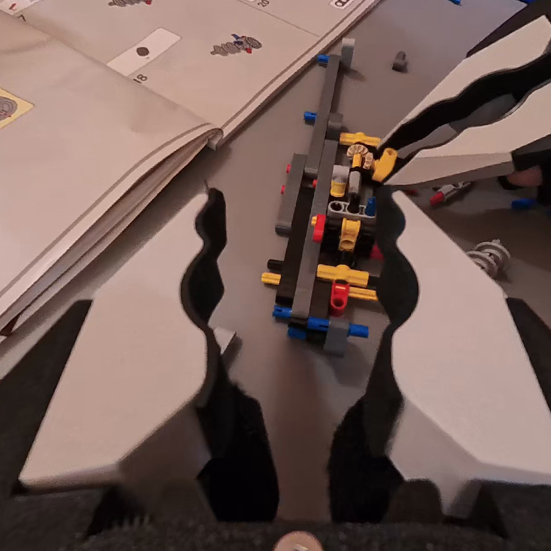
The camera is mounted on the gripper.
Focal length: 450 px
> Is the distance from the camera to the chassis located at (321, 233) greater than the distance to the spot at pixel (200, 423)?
yes
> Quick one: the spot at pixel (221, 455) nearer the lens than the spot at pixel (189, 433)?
no
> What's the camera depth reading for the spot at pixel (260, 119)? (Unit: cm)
27.2
